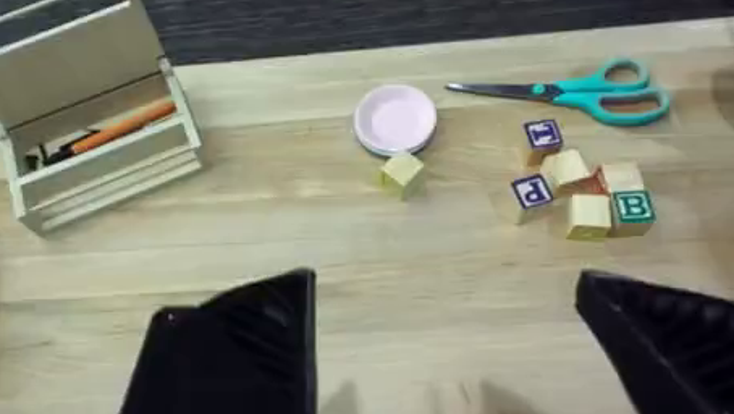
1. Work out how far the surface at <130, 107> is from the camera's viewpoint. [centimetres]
roughly 62.0 centimetres
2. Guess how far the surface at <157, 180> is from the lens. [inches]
roughly 22.9 inches
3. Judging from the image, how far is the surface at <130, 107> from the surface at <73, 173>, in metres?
roughly 0.098 metres
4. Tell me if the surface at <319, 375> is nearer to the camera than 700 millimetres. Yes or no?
yes
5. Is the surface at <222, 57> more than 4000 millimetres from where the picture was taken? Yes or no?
no
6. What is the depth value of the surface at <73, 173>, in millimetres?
roughly 567 millimetres
